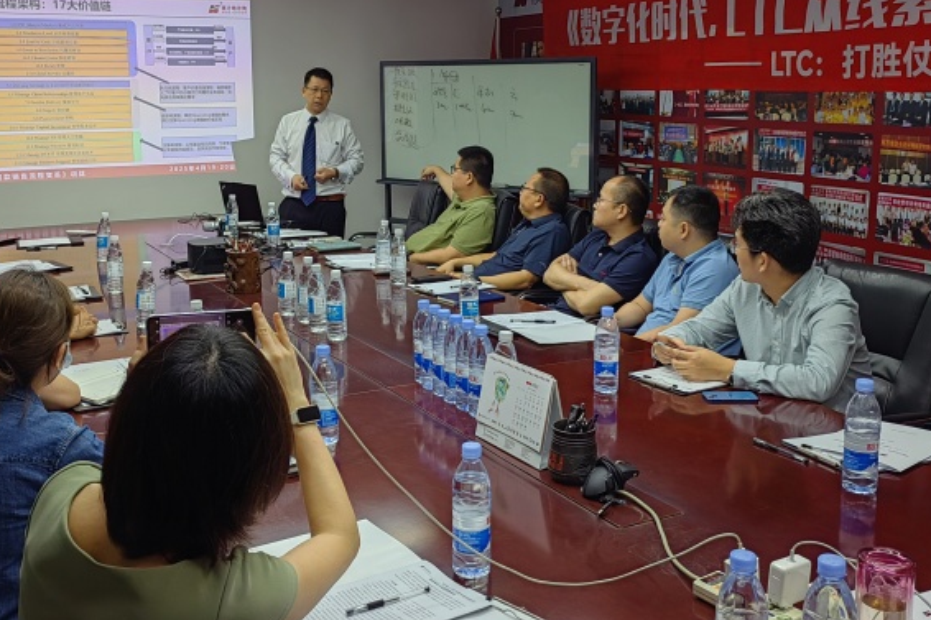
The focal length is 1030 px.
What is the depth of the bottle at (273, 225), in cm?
534.2
